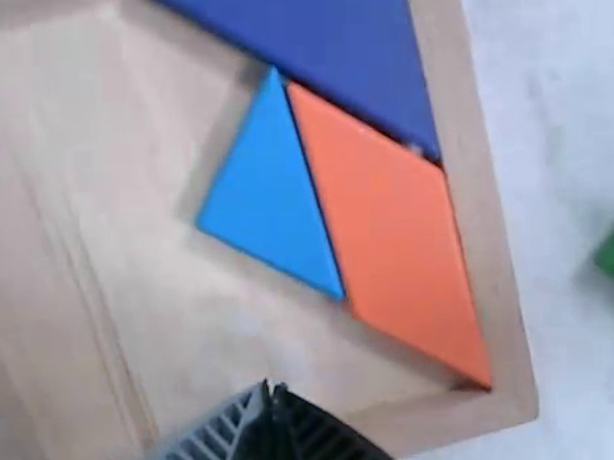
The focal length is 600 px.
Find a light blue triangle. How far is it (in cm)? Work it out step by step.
Pixel: (272, 193)
Opposite edges: (198, 215), (311, 182)
Size in the image = √((311 − 198)² + (215 − 182)²) = 118 px
Actual size ≈ 2.2 cm
Depth = focal length × actual size ÷ size in the image = 600 × 2.2 ÷ 118 = 11.2 cm
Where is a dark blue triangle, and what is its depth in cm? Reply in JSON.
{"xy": [318, 34], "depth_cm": 10.3}
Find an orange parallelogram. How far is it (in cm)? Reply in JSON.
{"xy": [403, 239], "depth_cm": 11.3}
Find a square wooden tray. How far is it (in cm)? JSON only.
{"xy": [482, 265], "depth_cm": 11.6}
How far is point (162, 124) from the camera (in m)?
0.11
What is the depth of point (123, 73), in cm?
10.7
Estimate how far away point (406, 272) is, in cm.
11.5
